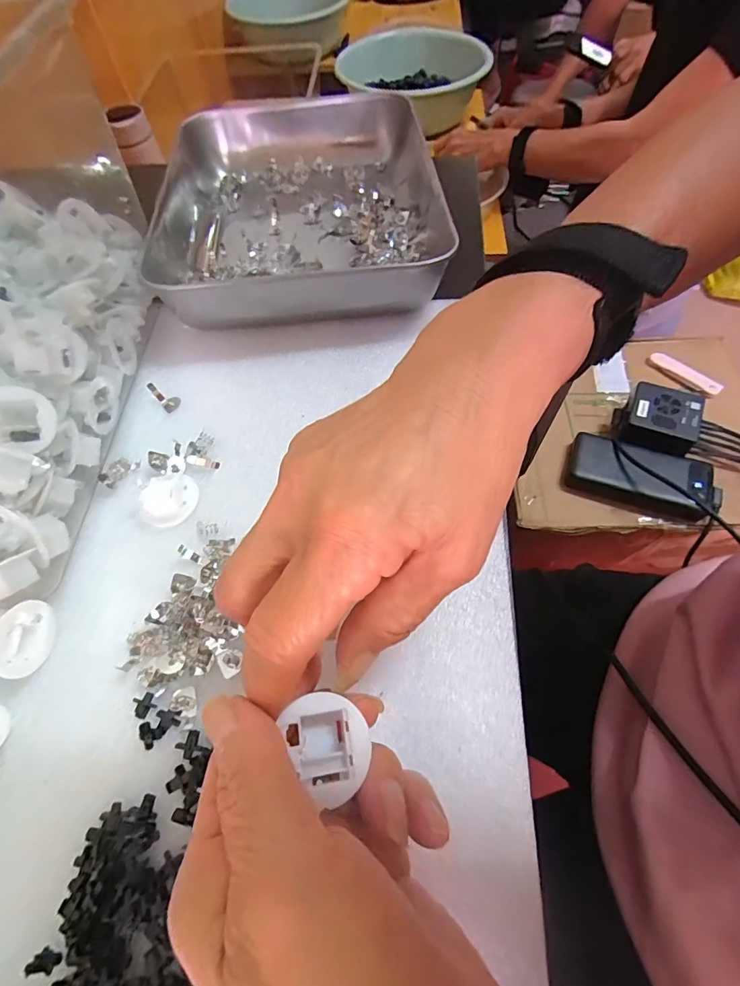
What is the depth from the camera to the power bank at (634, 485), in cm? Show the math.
Edges: (566, 459), (722, 500)
True span across the line of sight ≈ 19.6 cm
Span in the image = √((722 − 566)² + (500 − 459)²) = 161 px
Focal length ≈ 440 px
Depth = focal length × true span / span in the image = 440 × 19.6 / 161 = 53.6 cm
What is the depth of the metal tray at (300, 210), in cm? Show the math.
Edges: (146, 236), (458, 236)
True span across the line of sight ≈ 23.9 cm
Span in the image = 458 − 146 = 312 px
Depth = focal length × true span / span in the image = 440 × 23.9 / 312 = 33.7 cm
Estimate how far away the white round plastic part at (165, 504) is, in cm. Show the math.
Edges: (139, 500), (198, 500)
True span across the line of sight ≈ 3.2 cm
Span in the image = 198 − 139 = 59 px
Depth = focal length × true span / span in the image = 440 × 3.2 / 59 = 23.9 cm
